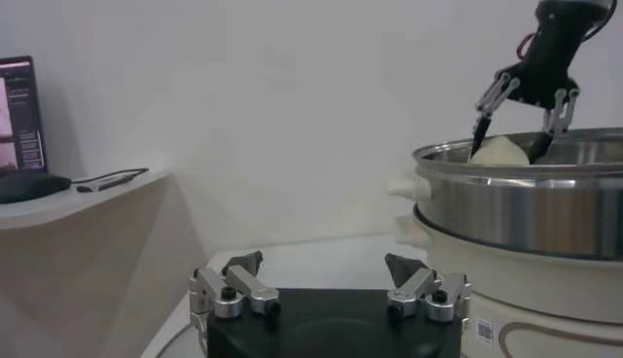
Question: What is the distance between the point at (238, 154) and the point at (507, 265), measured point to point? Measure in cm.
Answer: 57.6

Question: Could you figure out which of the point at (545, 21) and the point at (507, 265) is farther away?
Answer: point at (545, 21)

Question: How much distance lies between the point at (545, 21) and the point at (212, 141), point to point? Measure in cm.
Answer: 61.8

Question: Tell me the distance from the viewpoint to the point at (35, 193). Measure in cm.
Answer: 49.2

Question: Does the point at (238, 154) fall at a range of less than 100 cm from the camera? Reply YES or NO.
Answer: YES.

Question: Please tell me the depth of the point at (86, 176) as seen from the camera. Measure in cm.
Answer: 74.3

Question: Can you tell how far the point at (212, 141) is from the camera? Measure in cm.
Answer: 72.3

